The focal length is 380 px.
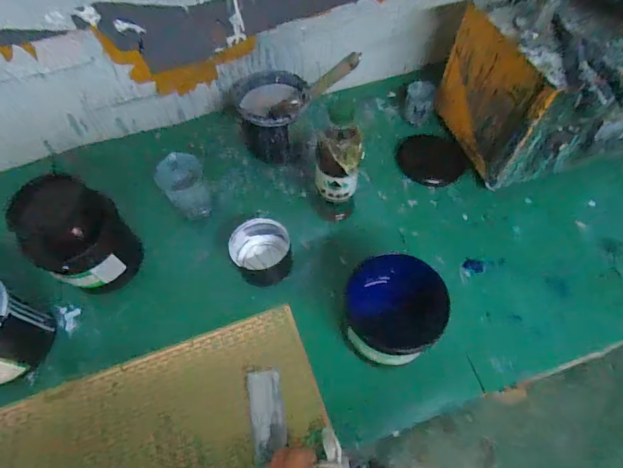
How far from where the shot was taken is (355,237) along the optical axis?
62.5 centimetres

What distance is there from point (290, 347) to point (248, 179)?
0.306 m

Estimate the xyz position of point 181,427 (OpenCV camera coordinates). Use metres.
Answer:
(-0.169, 0.250, 0.492)

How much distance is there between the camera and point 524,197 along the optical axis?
0.669 m

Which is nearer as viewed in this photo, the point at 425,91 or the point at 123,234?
the point at 123,234

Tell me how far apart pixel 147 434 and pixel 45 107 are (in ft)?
1.940

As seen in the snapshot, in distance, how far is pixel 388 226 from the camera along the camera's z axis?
2.089 feet

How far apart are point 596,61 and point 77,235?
2.295 ft

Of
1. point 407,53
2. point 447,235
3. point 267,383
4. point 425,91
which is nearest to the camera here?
point 267,383

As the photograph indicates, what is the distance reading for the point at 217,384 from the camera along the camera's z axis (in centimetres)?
51.5

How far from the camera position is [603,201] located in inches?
25.60

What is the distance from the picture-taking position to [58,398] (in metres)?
0.511

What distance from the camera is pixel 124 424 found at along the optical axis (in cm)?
49.3

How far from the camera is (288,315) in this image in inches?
21.88

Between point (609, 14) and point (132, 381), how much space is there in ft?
2.692

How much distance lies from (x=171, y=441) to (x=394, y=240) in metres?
0.429

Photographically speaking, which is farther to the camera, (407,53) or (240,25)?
(407,53)

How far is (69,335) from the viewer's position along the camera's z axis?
1.832ft

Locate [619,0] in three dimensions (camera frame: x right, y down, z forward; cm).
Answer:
(41.6, -31.6, 51.2)

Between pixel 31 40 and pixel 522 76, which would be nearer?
pixel 522 76

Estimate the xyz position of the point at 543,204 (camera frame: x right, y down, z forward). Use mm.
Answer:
(419, -54, 685)

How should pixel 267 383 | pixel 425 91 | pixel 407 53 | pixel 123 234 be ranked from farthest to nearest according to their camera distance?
pixel 407 53 → pixel 425 91 → pixel 123 234 → pixel 267 383

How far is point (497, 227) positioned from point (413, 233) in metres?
0.148
